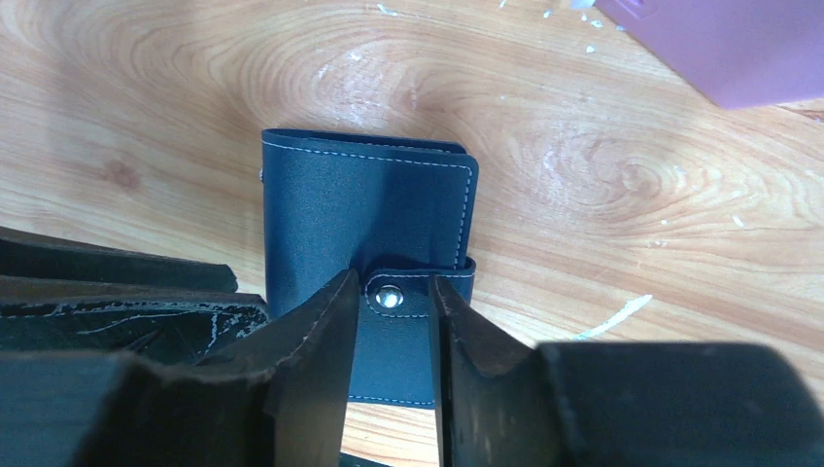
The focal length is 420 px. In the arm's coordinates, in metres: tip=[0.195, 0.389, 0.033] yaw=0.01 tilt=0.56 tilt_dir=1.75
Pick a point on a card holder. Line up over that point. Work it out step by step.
Card holder: at (370, 195)
Spot straight below the gripper: (391, 281)
Gap right in the image ≈ -0.007 m
Gap up in the image ≈ 0.031 m
Image right, in the arm's axes = (cos(yaw), sin(yaw)) = (cos(0.01), sin(0.01)) = (1.000, 0.010)
Image up, in the arm's axes = (-sin(yaw), cos(yaw)) = (-0.010, 1.000)
Move = gap right × image right + gap up × image up = -0.007 × (1.000, 0.010) + 0.031 × (-0.010, 1.000) = (-0.007, 0.031) m
Target = tip + move = (0.195, 0.389) + (-0.007, 0.031) = (0.188, 0.420) m
Distance to move = √((-0.007)² + 0.031²) = 0.032 m
Already lined up (within 0.02 m)? 0.032 ≥ 0.02, so no
